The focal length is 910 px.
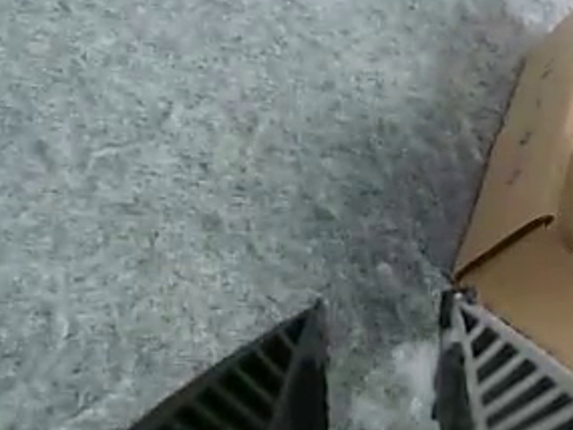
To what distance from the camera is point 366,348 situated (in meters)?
0.293

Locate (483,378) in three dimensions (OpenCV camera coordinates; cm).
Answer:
(2.4, 2.0, 10.9)

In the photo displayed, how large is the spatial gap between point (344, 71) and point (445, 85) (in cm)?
5.2

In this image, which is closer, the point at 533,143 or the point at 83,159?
the point at 83,159

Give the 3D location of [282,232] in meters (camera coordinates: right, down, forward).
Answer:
(-0.001, 0.006, 0.299)

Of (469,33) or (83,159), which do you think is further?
(469,33)

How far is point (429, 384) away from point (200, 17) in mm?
152

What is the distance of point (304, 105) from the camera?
0.333 m

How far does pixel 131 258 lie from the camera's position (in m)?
0.268

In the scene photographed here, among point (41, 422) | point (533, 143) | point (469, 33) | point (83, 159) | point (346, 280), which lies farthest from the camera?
point (469, 33)

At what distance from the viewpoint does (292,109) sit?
0.329m

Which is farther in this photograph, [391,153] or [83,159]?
[391,153]

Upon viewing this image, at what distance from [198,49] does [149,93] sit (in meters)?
0.030

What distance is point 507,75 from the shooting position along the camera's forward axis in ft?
1.330

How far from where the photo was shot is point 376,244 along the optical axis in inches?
12.48

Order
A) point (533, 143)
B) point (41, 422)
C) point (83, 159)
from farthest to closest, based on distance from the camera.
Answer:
point (533, 143)
point (83, 159)
point (41, 422)

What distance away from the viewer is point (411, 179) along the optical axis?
34.2 centimetres

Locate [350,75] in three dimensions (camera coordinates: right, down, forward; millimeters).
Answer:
(25, -55, 354)

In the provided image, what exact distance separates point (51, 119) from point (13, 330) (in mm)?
68

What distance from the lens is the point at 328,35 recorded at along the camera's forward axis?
0.359 meters

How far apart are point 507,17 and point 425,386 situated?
20.9cm

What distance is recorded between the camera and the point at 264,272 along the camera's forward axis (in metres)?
0.288
